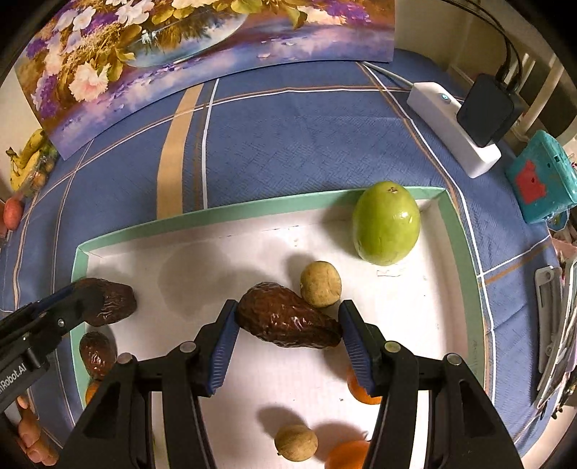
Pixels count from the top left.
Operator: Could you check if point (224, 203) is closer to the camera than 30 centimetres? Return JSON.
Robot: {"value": true}
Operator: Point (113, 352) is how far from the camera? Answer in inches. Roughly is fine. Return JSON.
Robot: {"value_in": 5}
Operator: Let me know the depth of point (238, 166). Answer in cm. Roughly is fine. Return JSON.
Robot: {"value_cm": 16}
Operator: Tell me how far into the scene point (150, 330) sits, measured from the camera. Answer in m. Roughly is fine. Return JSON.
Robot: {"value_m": 0.13}
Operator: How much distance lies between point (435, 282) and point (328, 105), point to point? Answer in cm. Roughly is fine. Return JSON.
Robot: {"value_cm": 18}
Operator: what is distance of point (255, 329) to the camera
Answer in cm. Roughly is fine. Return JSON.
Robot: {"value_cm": 10}
